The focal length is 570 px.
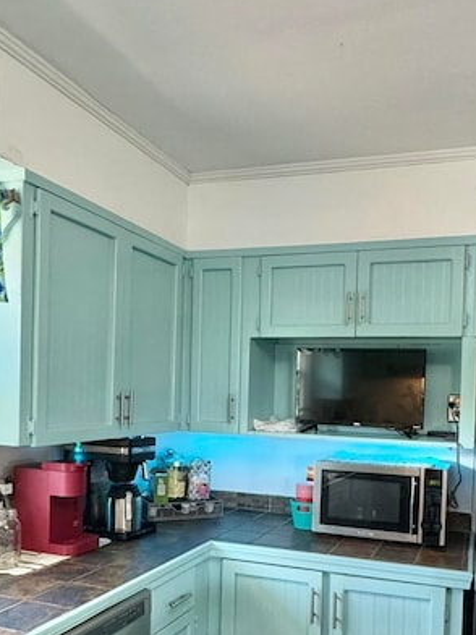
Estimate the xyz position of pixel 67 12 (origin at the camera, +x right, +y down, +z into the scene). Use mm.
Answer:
(-440, -792, 1762)

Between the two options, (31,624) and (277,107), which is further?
(277,107)

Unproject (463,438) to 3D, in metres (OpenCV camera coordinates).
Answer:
(0.94, 0.50, 2.20)

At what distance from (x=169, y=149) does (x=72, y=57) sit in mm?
666

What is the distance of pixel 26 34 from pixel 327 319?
138 centimetres

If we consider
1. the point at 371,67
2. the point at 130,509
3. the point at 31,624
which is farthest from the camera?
the point at 130,509

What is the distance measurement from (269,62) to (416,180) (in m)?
0.84

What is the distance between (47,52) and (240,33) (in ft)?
2.04

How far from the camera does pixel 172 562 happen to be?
1910 millimetres

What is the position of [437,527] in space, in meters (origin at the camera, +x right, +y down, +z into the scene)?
(0.80, 0.83, 2.07)

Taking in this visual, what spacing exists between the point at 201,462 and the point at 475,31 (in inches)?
81.3

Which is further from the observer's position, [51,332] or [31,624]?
[51,332]

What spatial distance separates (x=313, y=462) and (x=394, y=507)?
1.78ft

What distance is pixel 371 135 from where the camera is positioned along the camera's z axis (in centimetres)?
229

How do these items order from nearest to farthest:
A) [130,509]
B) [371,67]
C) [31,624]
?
[31,624], [371,67], [130,509]

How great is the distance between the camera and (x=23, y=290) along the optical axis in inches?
74.2

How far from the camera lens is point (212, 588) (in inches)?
83.2

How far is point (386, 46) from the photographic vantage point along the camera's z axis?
5.73ft

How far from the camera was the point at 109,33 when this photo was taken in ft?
6.00

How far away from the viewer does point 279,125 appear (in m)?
2.29

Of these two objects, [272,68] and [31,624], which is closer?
[31,624]

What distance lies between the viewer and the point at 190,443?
2.91 meters

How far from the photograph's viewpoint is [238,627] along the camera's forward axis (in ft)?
6.75
